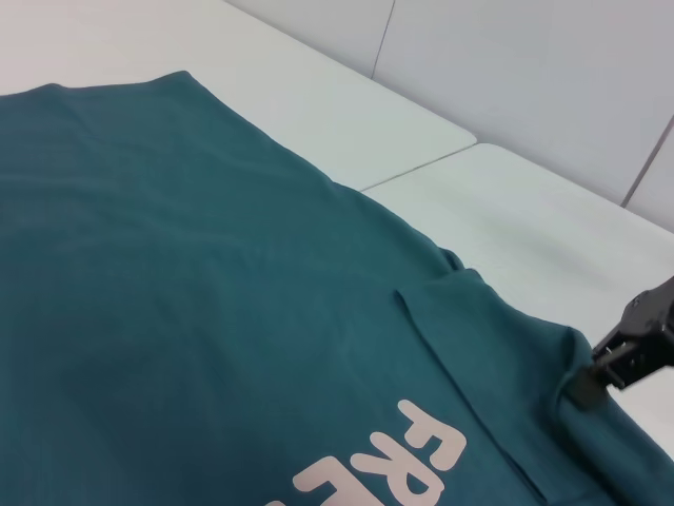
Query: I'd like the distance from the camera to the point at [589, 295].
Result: 0.575 meters
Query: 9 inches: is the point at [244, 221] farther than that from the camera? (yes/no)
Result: Yes
